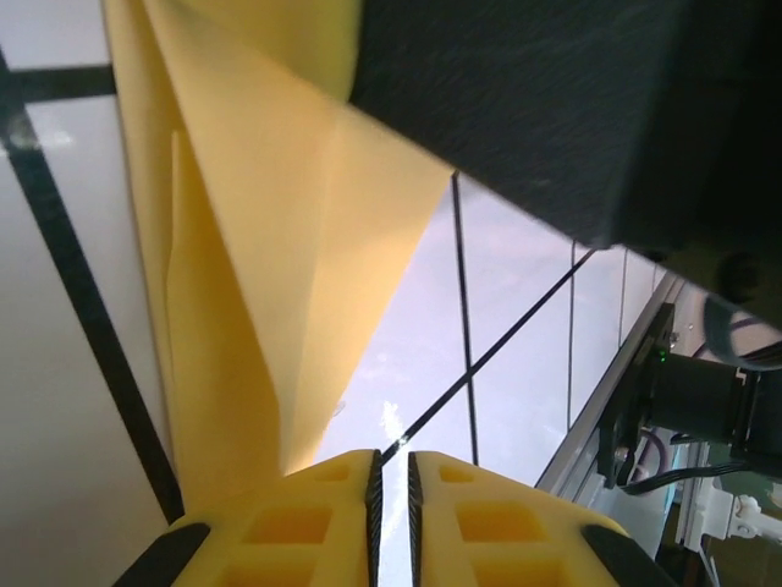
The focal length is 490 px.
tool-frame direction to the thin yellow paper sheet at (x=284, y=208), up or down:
up
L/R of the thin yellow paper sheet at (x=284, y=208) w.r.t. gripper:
left
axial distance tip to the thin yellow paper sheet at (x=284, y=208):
2.3 cm
